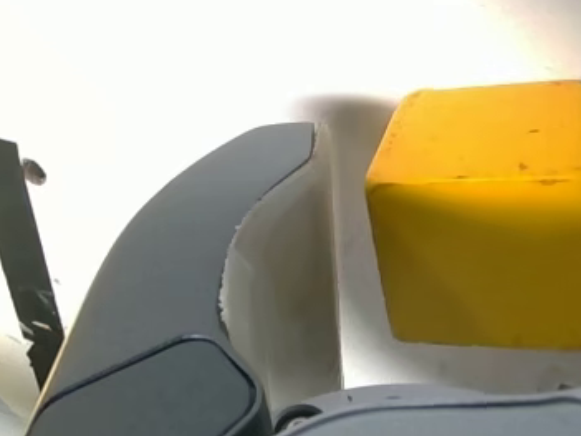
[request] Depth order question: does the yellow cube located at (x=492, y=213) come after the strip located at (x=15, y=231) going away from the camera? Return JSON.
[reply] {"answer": false}
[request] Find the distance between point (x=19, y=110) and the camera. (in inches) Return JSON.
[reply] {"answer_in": 7.6}
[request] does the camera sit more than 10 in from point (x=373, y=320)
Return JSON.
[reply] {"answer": false}
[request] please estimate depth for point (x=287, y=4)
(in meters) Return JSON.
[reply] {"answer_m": 0.145}
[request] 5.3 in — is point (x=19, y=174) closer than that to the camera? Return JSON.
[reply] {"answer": false}
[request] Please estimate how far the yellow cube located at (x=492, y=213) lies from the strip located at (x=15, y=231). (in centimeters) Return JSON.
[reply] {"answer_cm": 17.4}
